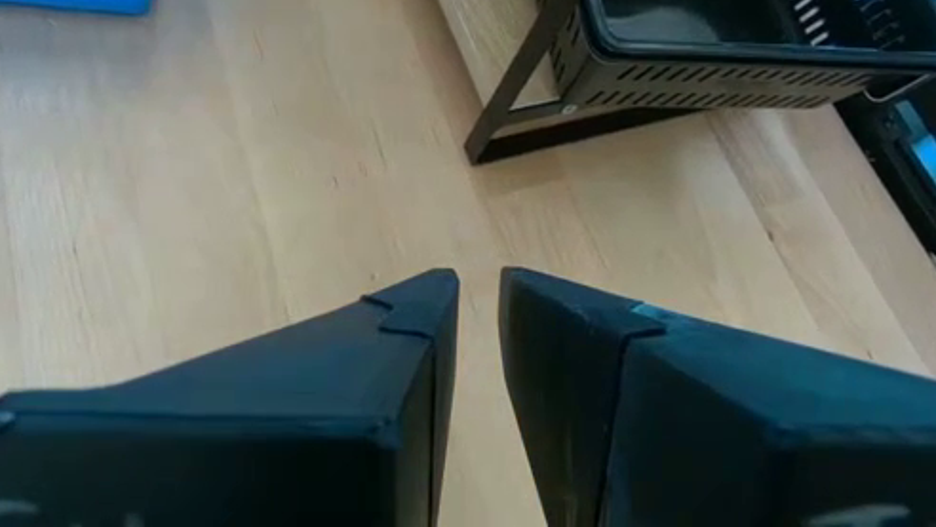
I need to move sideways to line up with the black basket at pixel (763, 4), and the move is 159 millimetres right.
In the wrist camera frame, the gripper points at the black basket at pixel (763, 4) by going up.
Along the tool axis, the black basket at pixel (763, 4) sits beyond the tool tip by 224 millimetres.
